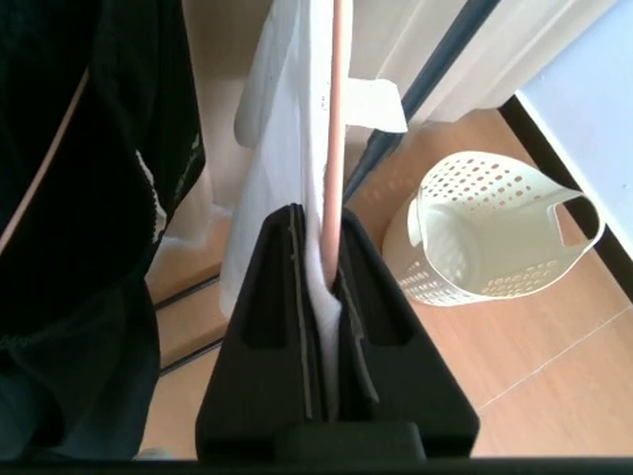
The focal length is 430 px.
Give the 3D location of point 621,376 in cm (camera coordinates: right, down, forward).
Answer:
(89.8, 41.2, 133.5)

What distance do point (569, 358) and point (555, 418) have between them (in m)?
0.182

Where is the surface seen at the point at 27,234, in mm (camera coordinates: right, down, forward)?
(-161, -2, 223)

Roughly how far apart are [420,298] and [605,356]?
60.5 cm

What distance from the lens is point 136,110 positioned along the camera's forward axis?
0.863 ft

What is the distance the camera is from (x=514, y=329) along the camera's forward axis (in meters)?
1.329

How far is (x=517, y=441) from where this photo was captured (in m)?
1.229

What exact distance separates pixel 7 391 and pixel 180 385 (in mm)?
975

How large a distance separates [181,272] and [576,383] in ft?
3.919

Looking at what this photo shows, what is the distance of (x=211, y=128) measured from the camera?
2.630ft

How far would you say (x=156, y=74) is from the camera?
29.2 centimetres

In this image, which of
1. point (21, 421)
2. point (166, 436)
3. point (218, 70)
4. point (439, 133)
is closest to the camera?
point (21, 421)

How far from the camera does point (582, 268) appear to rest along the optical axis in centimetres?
142.4

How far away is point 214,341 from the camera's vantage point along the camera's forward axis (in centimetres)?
114.8

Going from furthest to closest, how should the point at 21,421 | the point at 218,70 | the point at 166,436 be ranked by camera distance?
the point at 166,436, the point at 218,70, the point at 21,421

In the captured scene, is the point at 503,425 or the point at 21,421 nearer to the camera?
the point at 21,421

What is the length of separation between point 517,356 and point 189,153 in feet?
3.821

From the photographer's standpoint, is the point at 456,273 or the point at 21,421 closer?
the point at 21,421

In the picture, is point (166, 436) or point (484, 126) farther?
point (484, 126)

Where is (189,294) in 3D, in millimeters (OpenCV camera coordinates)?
(-359, 161, 1175)

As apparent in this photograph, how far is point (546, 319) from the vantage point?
1354mm

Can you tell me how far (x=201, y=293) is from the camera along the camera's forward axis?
1185 mm

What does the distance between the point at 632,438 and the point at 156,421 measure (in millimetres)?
1327
